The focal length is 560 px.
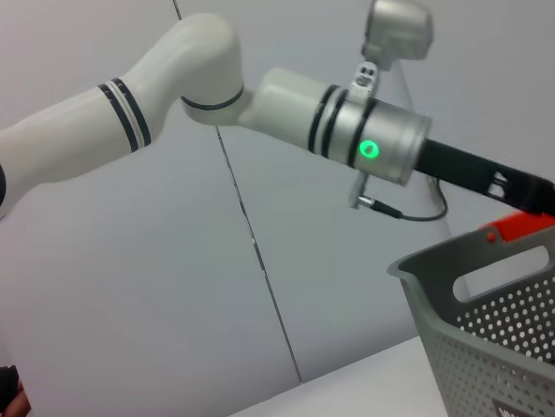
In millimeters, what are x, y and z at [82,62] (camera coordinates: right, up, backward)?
(-288, 216, -845)

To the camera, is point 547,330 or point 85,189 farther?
point 85,189

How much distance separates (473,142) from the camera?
2.568 feet

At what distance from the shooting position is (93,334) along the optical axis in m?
0.88

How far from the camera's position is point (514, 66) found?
74.5 centimetres

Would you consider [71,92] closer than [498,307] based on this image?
No

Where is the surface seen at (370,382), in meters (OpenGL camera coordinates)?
(0.123, -0.231, -0.754)

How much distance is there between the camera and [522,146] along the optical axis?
29.79 inches

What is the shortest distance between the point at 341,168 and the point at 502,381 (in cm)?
53.7

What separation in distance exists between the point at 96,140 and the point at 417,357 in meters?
0.55

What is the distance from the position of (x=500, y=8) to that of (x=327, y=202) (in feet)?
1.17

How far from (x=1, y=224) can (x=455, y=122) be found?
2.231ft

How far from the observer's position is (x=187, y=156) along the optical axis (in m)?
0.86

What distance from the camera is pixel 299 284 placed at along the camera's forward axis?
892 millimetres

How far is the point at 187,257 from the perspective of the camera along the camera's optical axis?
875 mm

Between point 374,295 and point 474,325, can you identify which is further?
point 374,295

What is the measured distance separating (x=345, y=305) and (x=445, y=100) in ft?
1.14

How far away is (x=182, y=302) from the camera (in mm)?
881

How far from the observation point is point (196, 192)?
86.9cm

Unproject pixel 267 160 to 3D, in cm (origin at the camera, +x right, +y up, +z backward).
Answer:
(-1.6, 7.4, -87.3)

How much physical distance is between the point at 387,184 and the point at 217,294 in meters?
0.32
